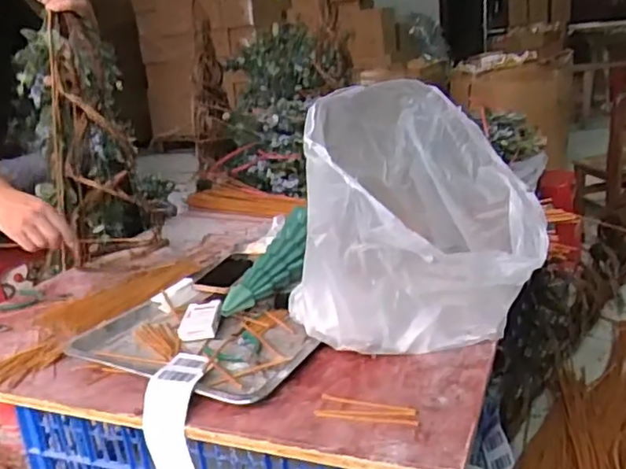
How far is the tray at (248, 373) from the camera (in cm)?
92.7
